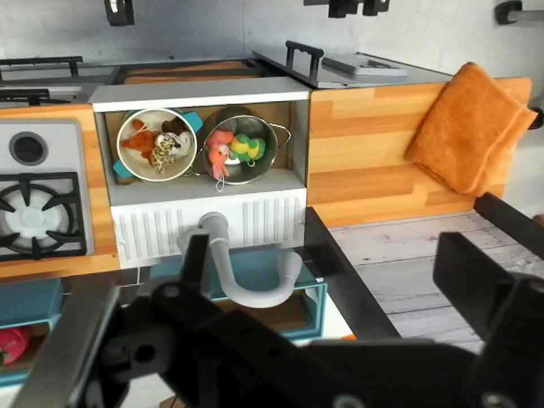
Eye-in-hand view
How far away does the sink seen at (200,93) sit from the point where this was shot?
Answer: Its depth is about 0.669 meters.
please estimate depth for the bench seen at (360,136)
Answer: The depth is 0.696 meters.
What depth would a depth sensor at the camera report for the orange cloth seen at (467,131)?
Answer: 0.734 meters or so.
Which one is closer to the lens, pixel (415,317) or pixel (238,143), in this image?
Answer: Going with pixel (415,317).
